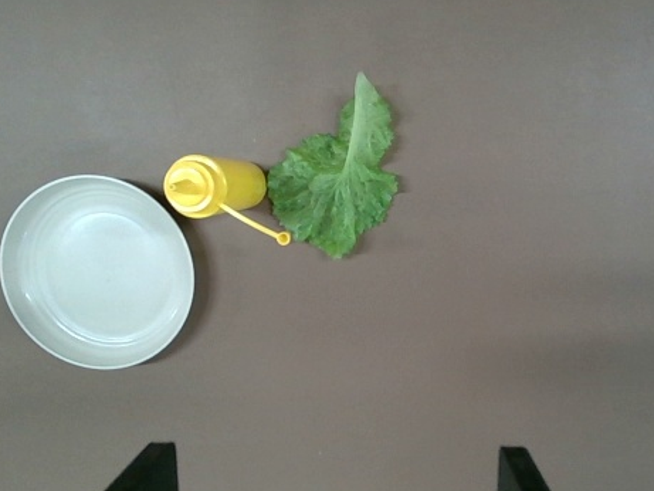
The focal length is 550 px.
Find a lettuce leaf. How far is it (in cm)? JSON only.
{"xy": [329, 189], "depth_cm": 53.4}
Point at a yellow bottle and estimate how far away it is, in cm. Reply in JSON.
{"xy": [203, 186], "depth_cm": 40.3}
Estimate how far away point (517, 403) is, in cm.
58.0
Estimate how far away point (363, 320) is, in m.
0.571
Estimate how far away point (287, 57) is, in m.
0.532
